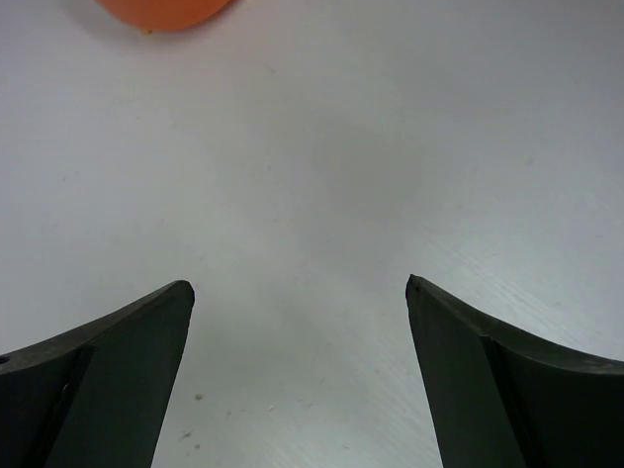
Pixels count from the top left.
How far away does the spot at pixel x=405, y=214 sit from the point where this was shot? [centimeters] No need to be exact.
27 centimeters or so.
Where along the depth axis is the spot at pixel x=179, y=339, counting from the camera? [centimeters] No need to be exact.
About 13 centimeters from the camera.
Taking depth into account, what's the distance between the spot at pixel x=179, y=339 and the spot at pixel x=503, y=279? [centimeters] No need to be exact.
roughly 21 centimeters
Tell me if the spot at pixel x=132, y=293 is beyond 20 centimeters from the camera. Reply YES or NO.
YES
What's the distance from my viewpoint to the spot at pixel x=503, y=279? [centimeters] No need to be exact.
Approximately 26 centimeters.
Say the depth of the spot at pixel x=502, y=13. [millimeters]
Its depth is about 286 millimeters.
